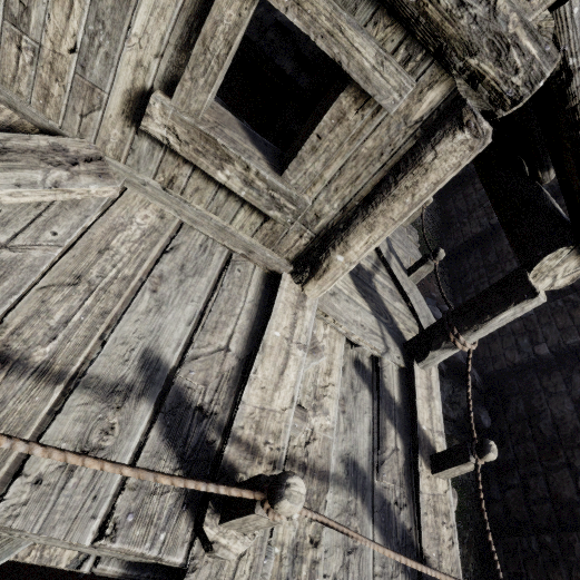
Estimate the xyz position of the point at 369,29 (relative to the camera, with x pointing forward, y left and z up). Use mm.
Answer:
(2093, -490, 1608)

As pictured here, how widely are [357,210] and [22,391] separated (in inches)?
99.1

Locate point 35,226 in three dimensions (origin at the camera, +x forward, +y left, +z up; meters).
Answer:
(2.40, 1.67, 0.42)

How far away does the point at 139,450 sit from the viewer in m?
2.27

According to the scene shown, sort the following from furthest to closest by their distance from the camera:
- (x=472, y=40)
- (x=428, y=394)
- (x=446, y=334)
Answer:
(x=428, y=394)
(x=446, y=334)
(x=472, y=40)

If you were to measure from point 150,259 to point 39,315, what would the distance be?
2.80ft

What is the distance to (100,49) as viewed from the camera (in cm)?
237

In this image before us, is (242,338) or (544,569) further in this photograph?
(544,569)

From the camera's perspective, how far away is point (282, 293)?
343 cm

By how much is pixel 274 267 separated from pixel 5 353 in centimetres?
213

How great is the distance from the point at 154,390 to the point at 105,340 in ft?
1.51

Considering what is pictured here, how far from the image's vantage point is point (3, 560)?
1.92 metres

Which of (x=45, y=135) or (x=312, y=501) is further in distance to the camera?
(x=312, y=501)

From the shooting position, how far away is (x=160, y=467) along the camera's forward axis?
230cm

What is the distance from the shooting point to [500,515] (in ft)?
23.8

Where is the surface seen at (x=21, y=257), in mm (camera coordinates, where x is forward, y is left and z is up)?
(2280, 1656, 206)

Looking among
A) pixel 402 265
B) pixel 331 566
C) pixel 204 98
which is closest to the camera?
pixel 204 98

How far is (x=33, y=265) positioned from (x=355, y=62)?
2361 millimetres

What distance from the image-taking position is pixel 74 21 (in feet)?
7.49

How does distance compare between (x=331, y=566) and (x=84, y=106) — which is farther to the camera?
(x=331, y=566)

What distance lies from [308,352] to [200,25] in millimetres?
2697

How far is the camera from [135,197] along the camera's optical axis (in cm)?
305

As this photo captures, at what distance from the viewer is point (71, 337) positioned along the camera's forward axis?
90.5 inches
